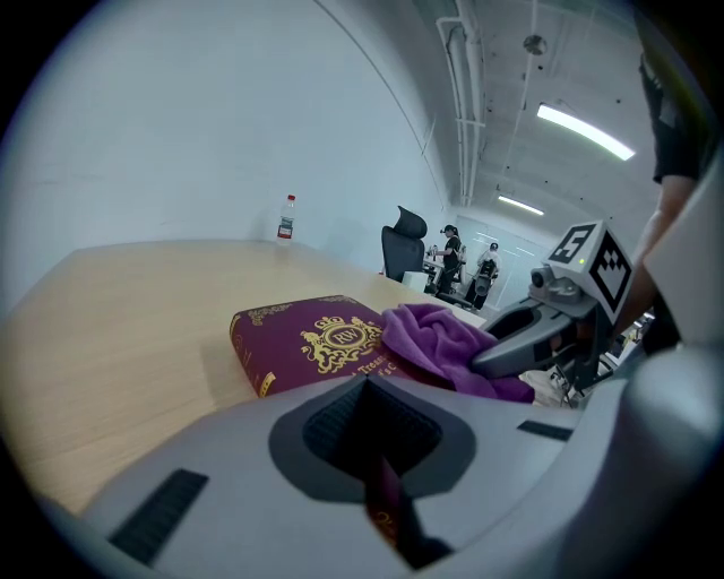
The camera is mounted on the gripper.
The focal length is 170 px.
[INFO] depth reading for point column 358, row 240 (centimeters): 146.2
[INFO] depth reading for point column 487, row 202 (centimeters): 386.5
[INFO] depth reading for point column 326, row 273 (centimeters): 52.7
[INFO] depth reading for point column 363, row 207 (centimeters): 134.2
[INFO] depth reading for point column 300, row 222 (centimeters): 92.8
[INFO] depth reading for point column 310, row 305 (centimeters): 19.6
